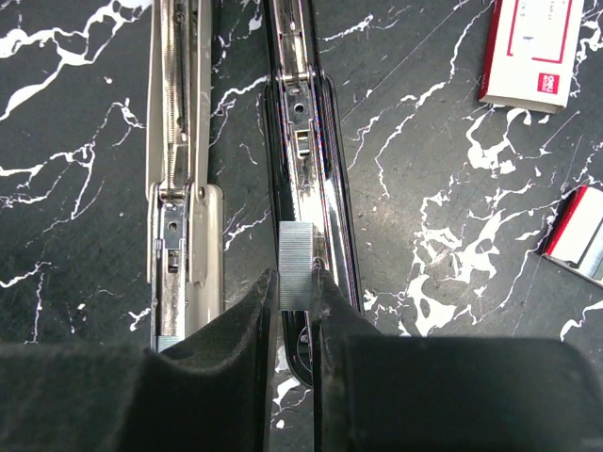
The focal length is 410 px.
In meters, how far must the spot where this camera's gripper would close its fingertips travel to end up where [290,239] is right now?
0.016

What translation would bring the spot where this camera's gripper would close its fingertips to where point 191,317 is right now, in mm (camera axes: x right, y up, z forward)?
(-49, -23, 41)

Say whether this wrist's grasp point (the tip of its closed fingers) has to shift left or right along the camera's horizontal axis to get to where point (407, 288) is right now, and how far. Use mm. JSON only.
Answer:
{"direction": "right", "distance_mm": 56}

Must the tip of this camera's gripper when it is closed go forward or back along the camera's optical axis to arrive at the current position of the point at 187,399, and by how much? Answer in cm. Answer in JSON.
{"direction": "back", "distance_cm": 10.1}

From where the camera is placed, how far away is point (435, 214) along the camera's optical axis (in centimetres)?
20.4

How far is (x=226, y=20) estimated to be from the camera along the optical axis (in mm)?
213

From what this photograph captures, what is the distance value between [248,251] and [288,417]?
0.287 ft

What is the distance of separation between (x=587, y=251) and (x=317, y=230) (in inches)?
5.13

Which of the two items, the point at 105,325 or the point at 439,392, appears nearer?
the point at 439,392

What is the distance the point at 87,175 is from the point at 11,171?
4.1 centimetres

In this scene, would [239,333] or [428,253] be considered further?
[428,253]

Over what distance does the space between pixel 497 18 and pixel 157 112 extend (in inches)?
6.69

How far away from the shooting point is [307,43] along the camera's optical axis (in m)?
0.184

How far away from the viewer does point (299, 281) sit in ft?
0.502

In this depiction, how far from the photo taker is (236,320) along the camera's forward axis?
0.096 meters

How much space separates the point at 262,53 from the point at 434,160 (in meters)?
0.104

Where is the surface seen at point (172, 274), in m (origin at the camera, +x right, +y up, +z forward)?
(-0.058, -0.022, 0.186)

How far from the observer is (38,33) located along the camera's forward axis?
0.723 ft

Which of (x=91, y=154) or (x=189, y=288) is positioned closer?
(x=189, y=288)

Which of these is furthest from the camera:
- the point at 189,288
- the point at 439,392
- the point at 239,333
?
the point at 189,288

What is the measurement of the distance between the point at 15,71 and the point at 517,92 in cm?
25.7

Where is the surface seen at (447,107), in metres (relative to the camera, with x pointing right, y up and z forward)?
(0.074, 0.060, 0.204)

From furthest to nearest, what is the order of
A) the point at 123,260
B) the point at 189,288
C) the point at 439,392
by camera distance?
the point at 123,260, the point at 189,288, the point at 439,392

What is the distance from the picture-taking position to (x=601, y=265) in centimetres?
18.9

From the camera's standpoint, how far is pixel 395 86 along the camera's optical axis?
20.6 centimetres

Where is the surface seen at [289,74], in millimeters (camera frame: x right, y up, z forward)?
(-5, 67, 183)

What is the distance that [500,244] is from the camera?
7.91 inches
